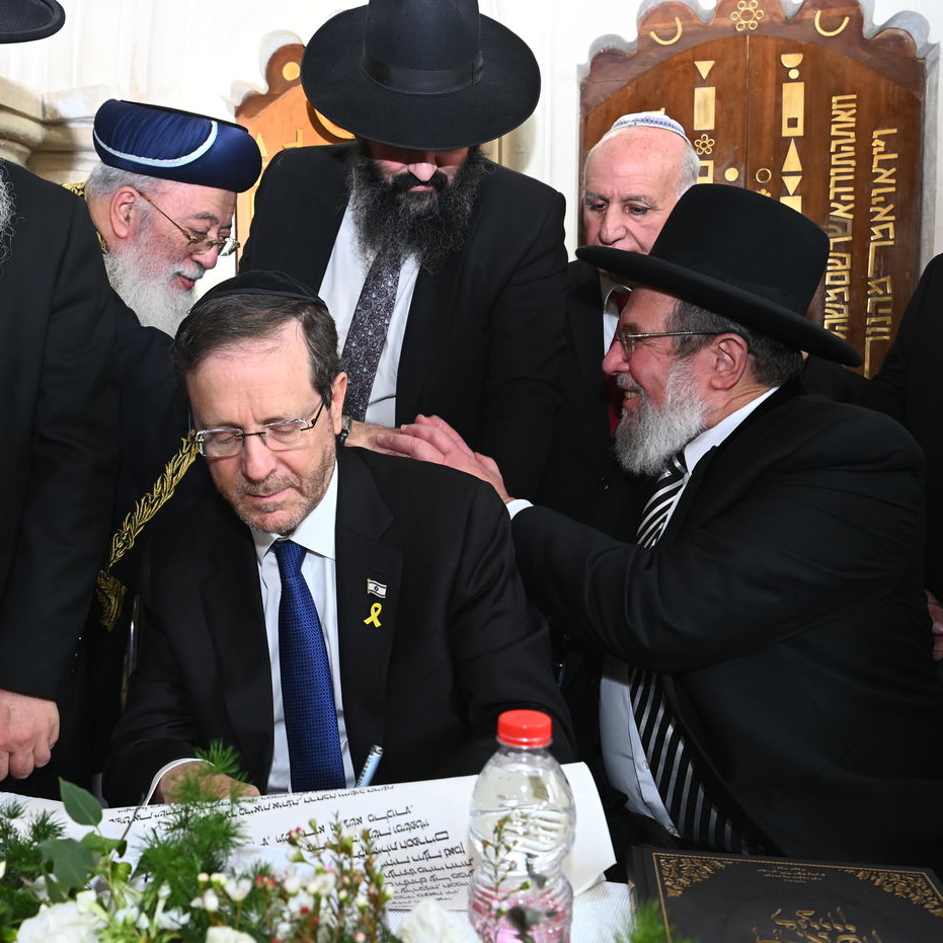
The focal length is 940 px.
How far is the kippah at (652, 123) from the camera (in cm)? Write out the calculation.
Edge pixels: (610, 127), (688, 137)
True size ≈ 12.2 cm
Size in pixels = √((688 − 610)² + (137 − 127)²) = 79 px
Depth = focal length × true size ÷ size in pixels = 940 × 12.2 ÷ 79 = 145.2 cm
